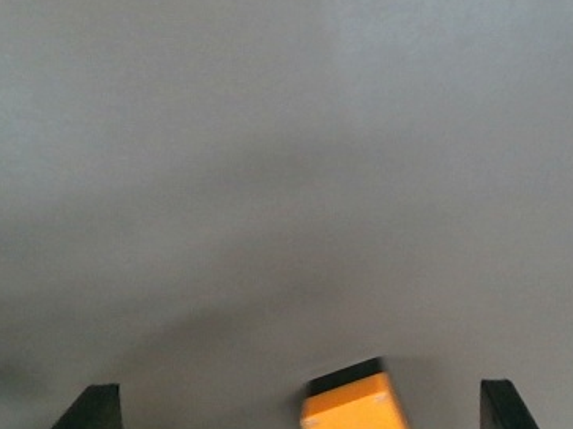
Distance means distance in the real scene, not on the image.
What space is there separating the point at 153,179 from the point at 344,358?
0.233 m

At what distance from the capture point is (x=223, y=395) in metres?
0.581

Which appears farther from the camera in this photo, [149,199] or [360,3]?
[149,199]

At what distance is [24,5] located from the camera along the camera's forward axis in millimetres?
515

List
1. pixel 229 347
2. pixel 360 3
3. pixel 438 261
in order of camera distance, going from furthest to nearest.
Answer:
pixel 229 347 → pixel 438 261 → pixel 360 3

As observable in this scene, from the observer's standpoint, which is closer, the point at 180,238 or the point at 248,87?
the point at 248,87

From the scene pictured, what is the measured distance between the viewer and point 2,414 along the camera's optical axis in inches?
24.03

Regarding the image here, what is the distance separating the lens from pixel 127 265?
1.841 feet

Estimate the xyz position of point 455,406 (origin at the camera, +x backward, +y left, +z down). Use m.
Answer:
(-0.561, -0.155, 0.176)

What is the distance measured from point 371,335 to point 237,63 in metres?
0.265

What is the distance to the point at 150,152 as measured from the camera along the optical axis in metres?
0.534

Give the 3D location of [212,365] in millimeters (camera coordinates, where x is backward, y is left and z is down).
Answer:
(-576, 66, 137)

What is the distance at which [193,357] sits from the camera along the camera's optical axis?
0.576 metres

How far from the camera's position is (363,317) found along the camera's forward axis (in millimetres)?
549

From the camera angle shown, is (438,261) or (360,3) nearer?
(360,3)

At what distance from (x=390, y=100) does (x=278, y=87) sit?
0.309 ft

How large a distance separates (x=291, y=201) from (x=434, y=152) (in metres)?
0.130

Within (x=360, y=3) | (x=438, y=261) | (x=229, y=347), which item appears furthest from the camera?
(x=229, y=347)

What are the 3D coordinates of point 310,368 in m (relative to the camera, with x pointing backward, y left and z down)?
(-0.566, -0.023, 0.139)

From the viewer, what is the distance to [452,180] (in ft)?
1.674

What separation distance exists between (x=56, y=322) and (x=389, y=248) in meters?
0.310

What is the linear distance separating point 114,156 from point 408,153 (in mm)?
252

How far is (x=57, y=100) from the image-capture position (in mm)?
531
